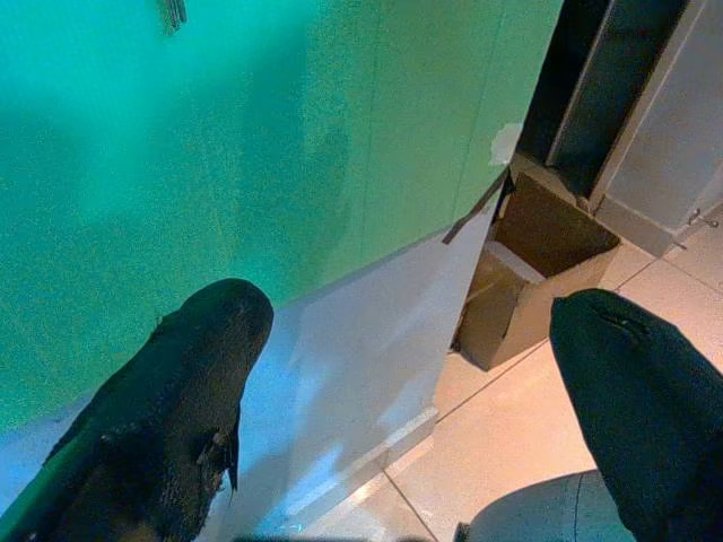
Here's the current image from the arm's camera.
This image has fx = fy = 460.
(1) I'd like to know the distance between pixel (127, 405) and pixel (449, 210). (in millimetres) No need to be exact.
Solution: 408 mm
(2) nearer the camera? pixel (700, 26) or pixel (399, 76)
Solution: Pixel (399, 76)
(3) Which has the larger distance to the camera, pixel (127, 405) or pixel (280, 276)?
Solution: Pixel (280, 276)
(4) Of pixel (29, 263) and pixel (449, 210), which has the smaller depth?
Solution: Pixel (29, 263)
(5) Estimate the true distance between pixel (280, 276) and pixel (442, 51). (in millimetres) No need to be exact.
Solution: 192 mm
